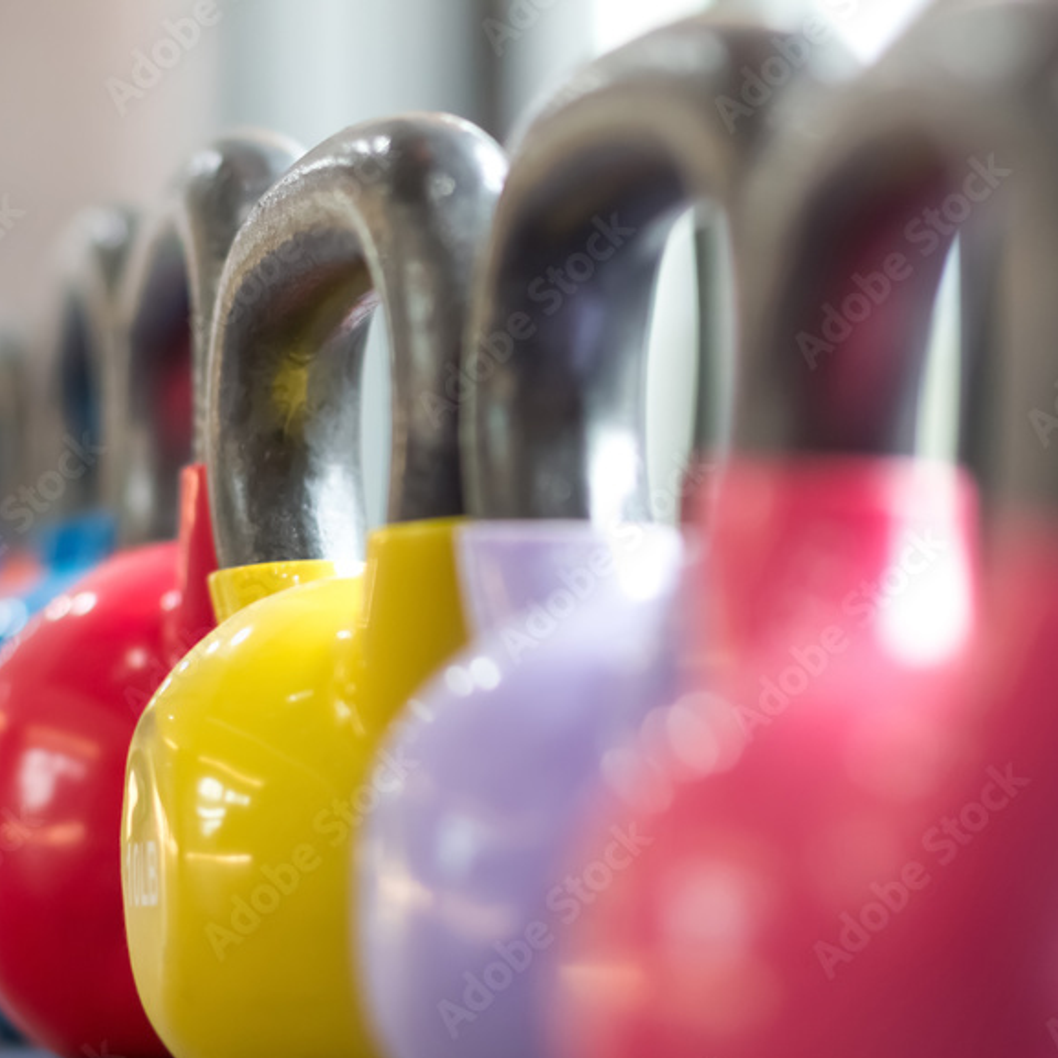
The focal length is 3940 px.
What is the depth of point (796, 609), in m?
0.83
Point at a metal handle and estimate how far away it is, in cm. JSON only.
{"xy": [318, 338], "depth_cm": 111.5}
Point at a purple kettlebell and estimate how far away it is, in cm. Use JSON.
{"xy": [549, 573], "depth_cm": 94.9}
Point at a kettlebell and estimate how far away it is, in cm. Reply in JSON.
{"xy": [305, 613], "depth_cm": 106.0}
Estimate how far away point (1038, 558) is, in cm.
79.4
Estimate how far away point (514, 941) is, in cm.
90.5
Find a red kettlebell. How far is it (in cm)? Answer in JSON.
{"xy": [103, 657], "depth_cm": 117.5}
